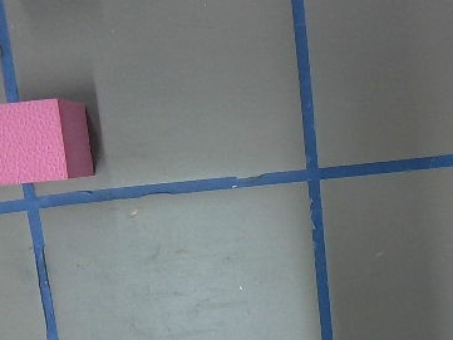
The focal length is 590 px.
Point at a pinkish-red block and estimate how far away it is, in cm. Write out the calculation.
Location: (34, 139)
Opposite edges: (31, 102), (39, 180)
Size in pixels = √((39 − 31)² + (180 − 102)²) = 78 px
Physical size ≈ 5.7 cm
Distance from the camera = focal length × physical size ÷ size in pixels = 590 × 5.7 ÷ 78 = 43.1 cm
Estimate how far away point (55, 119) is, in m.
0.427
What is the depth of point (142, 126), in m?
0.487
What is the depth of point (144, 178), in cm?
49.4
